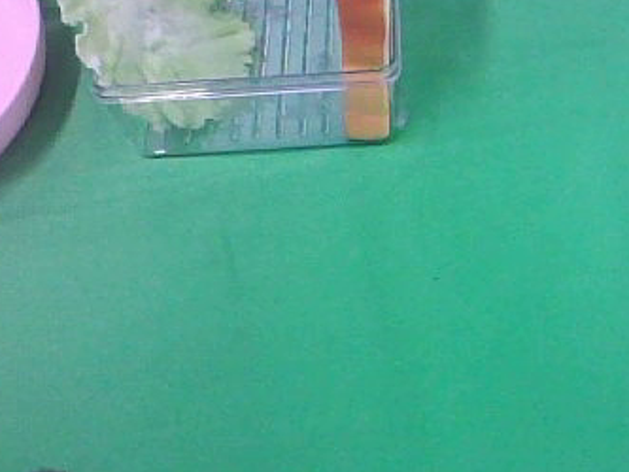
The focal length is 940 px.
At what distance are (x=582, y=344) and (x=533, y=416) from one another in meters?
0.036

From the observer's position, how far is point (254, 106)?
423 millimetres

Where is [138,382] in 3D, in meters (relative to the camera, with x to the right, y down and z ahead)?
(-0.069, 0.058, 0.382)

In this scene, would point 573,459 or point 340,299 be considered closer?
point 573,459

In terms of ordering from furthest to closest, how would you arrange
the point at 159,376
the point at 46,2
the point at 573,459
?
the point at 46,2
the point at 159,376
the point at 573,459

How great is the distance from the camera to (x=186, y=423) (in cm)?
36.8

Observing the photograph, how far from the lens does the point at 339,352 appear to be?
1.231 ft

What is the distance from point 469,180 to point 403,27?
10.4 centimetres

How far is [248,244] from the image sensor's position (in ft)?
1.354

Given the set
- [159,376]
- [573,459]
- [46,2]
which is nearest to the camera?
[573,459]

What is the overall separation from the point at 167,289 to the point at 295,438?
3.57 inches

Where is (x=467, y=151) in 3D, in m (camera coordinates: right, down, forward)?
(0.069, -0.038, 0.424)

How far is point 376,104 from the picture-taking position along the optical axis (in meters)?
0.416

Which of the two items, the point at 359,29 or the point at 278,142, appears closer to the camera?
the point at 359,29

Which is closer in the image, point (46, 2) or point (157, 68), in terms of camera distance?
point (157, 68)

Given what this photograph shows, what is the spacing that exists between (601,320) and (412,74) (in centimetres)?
15.9

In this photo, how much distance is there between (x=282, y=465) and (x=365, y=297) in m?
0.077

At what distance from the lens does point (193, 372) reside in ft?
1.248

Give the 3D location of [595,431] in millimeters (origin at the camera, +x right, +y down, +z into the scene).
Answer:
(104, 72, 338)

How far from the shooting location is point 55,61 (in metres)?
0.497

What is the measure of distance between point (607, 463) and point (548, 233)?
104mm

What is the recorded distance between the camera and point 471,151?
0.424m

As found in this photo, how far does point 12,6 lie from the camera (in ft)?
1.613
